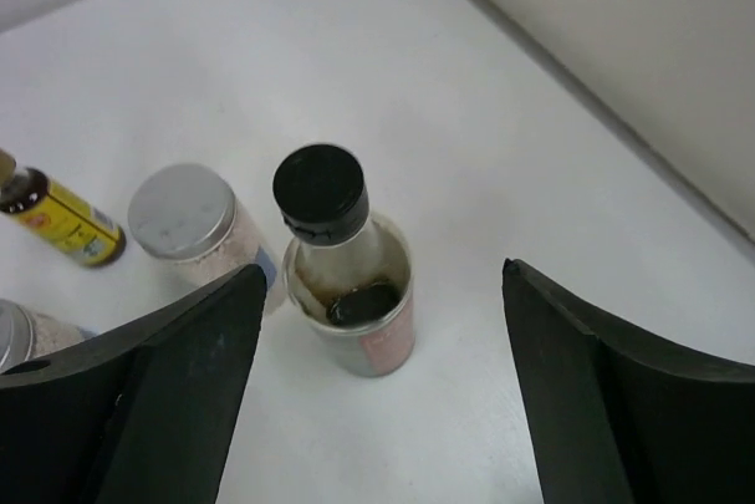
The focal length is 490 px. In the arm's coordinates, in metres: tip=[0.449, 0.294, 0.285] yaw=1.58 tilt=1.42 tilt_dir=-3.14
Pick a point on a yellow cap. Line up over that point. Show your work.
Yellow cap: at (6, 162)
Going straight down, the gripper lands at: (392, 409)
Error right in the picture: about -0.242 m
Error up in the picture: about 0.126 m
Picture right, in the arm's axes = (cos(yaw), sin(yaw)) = (cos(1.58), sin(1.58)) = (-0.009, 1.000)
Picture up, in the arm's axes = (-sin(yaw), cos(yaw)) = (-1.000, -0.009)
Move = error right * picture right + error up * picture up = -0.242 * (-0.009, 1.000) + 0.126 * (-1.000, -0.009) = (-0.124, -0.243) m
New position = tip + move = (0.449, 0.294) + (-0.124, -0.243) = (0.325, 0.051) m
Distance to move = sqrt((-0.124)^2 + (-0.243)^2) = 0.273 m
Already lined up (within 0.02 m)? 0.273 >= 0.02, so no
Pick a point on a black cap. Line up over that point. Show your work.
Black cap: at (319, 182)
Going straight down, the gripper lands at: (392, 409)
Error right in the picture: about -0.022 m
Error up in the picture: about 0.034 m
Picture right, in the arm's axes = (cos(yaw), sin(yaw)) = (cos(1.58), sin(1.58)) = (-0.009, 1.000)
Picture up, in the arm's axes = (-sin(yaw), cos(yaw)) = (-1.000, -0.009)
Move = error right * picture right + error up * picture up = -0.022 * (-0.009, 1.000) + 0.034 * (-1.000, -0.009) = (-0.034, -0.022) m
New position = tip + move = (0.449, 0.294) + (-0.034, -0.022) = (0.415, 0.272) m
Distance to move = sqrt((-0.034)^2 + (-0.022)^2) = 0.040 m
Already lined up (within 0.02 m)? 0.040 >= 0.02, so no
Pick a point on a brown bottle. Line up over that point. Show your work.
Brown bottle: at (34, 199)
Going straight down, the gripper lands at: (392, 409)
Error right in the picture: about -0.240 m
Error up in the picture: about 0.117 m
Picture right, in the arm's axes = (cos(yaw), sin(yaw)) = (cos(1.58), sin(1.58)) = (-0.009, 1.000)
Picture up, in the arm's axes = (-sin(yaw), cos(yaw)) = (-1.000, -0.009)
Move = error right * picture right + error up * picture up = -0.240 * (-0.009, 1.000) + 0.117 * (-1.000, -0.009) = (-0.115, -0.241) m
New position = tip + move = (0.449, 0.294) + (-0.115, -0.241) = (0.334, 0.053) m
Distance to move = sqrt((-0.115)^2 + (-0.241)^2) = 0.267 m
Already lined up (within 0.02 m)? 0.267 >= 0.02, so no
